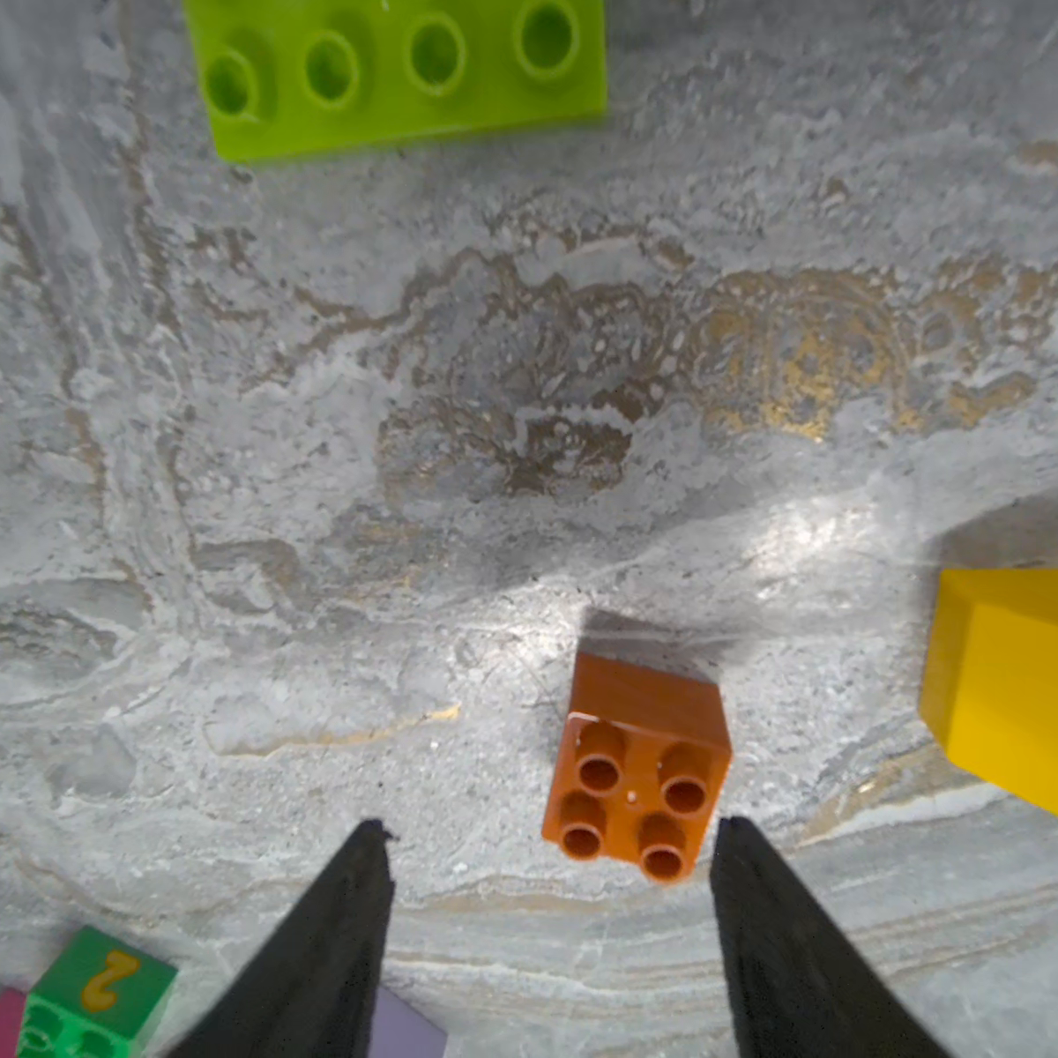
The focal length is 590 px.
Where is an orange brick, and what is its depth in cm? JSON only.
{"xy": [646, 743], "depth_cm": 11.1}
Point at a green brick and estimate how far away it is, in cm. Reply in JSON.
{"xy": [316, 75], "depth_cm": 9.2}
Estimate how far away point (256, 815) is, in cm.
15.8
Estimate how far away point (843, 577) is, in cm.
11.8
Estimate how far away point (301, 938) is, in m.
0.070
